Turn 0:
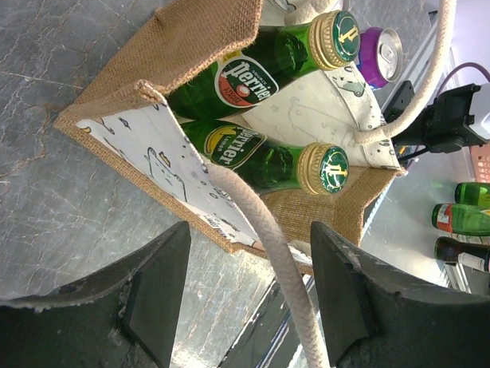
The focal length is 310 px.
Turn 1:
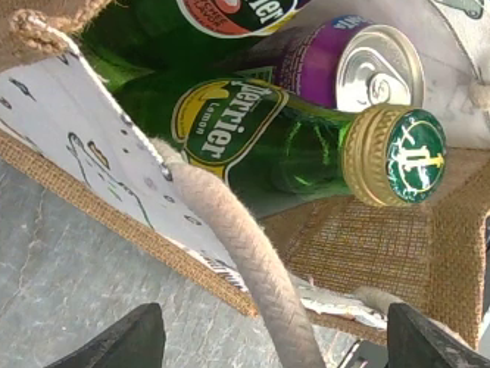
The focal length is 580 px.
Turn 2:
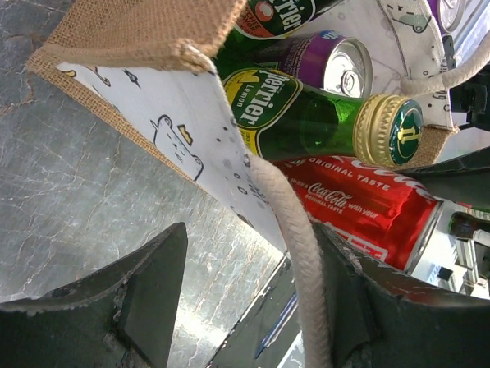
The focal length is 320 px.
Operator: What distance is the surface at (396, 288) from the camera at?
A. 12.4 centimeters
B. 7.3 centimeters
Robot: B
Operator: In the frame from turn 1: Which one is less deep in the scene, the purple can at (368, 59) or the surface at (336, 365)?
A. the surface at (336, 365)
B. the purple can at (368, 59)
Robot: B
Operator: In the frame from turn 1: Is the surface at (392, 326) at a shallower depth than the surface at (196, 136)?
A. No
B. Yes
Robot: B
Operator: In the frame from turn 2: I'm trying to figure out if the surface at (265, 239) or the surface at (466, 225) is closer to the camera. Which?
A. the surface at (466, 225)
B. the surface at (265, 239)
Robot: B
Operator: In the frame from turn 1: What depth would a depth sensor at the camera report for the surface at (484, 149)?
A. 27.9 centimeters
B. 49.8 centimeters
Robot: A
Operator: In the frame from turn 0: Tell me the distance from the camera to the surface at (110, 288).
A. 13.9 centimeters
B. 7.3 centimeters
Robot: B
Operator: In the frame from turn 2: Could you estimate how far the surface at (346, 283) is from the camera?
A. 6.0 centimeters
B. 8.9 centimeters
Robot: B
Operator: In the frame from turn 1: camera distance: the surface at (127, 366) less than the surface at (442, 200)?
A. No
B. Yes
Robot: B
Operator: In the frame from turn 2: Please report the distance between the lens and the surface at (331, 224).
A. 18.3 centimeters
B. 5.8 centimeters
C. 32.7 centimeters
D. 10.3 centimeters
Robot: A
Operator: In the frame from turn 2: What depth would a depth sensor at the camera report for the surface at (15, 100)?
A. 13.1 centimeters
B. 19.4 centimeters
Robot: B
